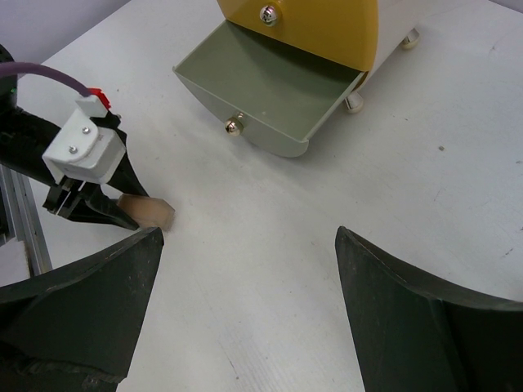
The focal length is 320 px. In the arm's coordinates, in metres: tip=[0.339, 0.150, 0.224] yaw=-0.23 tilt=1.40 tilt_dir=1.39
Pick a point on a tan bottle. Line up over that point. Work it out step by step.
Tan bottle: at (151, 212)
Spot straight below the gripper: (306, 313)
Offset right in the picture ≈ -0.177 m
Offset up in the picture ≈ 0.118 m
Picture right, in the arm's axes = (cos(yaw), sin(yaw)) = (cos(-0.23), sin(-0.23)) = (0.974, -0.228)
Picture up, in the arm's axes = (-sin(yaw), cos(yaw)) = (0.228, 0.974)
Move = offset right × picture right + offset up × picture up = -0.177 × (0.974, -0.228) + 0.118 × (0.228, 0.974) = (-0.145, 0.155) m
Target = tip + move = (0.339, 0.150) + (-0.145, 0.155) = (0.194, 0.305) m
Distance to move = √((-0.145)² + 0.155²) = 0.212 m
Already lined up (within 0.02 m)? 0.212 ≥ 0.02, so no
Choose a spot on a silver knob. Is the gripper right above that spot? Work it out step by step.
Silver knob: at (234, 126)
Spot straight below the gripper: (306, 313)
Offset right in the picture ≈ -0.060 m
Offset up in the picture ≈ 0.195 m
Picture right, in the arm's axes = (cos(yaw), sin(yaw)) = (cos(-0.23), sin(-0.23)) = (0.974, -0.228)
Picture up, in the arm's axes = (-sin(yaw), cos(yaw)) = (0.228, 0.974)
Move = offset right × picture right + offset up × picture up = -0.060 × (0.974, -0.228) + 0.195 × (0.228, 0.974) = (-0.014, 0.204) m
Target = tip + move = (0.339, 0.150) + (-0.014, 0.204) = (0.325, 0.354) m
Distance to move = √((-0.014)² + 0.204²) = 0.204 m
Lined up (within 0.02 m)? 0.204 ≥ 0.02, so no
